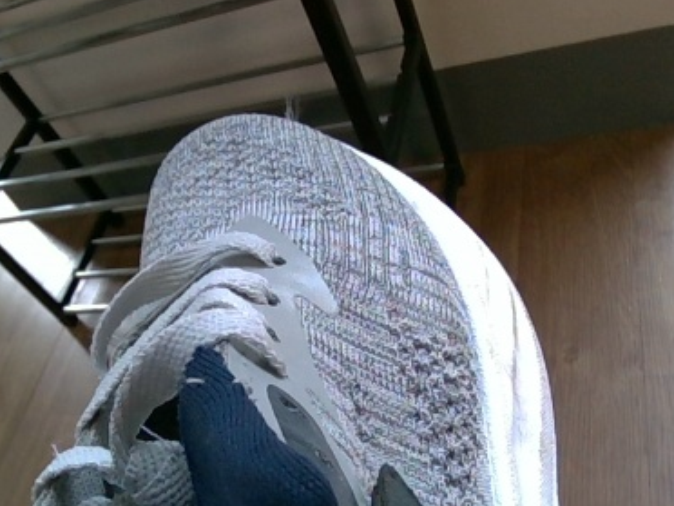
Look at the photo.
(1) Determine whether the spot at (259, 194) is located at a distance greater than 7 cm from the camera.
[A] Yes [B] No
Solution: A
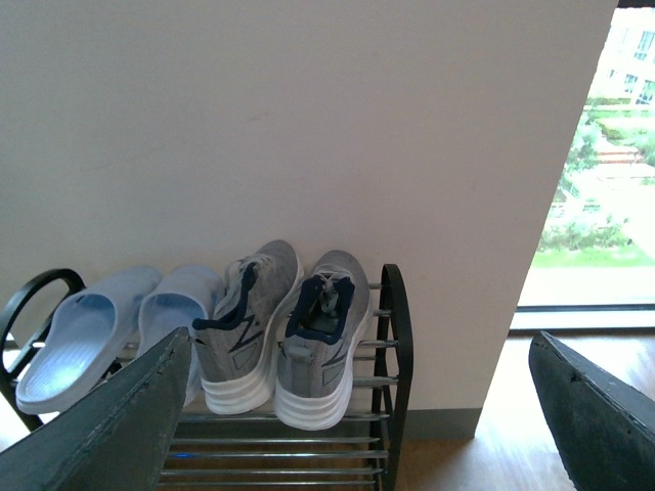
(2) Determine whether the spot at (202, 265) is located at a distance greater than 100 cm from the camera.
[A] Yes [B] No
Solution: B
